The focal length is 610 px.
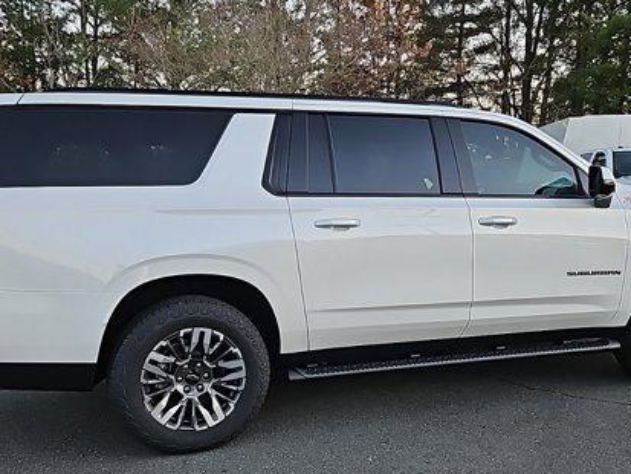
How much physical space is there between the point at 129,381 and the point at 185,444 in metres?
0.47

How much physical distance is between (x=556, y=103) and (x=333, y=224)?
69.6 feet

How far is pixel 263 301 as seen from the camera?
342 cm

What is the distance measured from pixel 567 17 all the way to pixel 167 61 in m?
15.9

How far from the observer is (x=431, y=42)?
2349 cm

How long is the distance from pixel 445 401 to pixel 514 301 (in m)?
0.80

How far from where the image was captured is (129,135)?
10.8ft

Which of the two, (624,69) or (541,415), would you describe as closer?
(541,415)

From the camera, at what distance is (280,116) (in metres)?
3.57

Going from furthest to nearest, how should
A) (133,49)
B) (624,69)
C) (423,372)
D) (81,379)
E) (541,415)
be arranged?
(624,69) → (133,49) → (423,372) → (541,415) → (81,379)

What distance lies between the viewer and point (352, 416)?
381 cm

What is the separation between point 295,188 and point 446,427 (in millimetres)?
1668

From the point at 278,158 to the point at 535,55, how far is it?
2326 cm

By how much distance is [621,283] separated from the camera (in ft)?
13.4

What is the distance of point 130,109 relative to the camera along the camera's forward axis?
332 cm

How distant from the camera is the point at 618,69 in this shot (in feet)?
63.7

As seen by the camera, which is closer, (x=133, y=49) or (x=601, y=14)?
(x=133, y=49)

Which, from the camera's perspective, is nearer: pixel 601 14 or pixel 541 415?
pixel 541 415

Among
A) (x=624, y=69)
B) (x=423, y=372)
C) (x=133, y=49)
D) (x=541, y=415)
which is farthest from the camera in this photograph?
(x=624, y=69)

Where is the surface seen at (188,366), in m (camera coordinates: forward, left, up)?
(3.26, 0.68, -0.69)

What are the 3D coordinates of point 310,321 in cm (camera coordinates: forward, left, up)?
(346, 3, -48)

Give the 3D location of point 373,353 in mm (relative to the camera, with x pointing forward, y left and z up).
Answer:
(3671, -349, -706)

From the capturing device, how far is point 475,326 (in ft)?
12.5
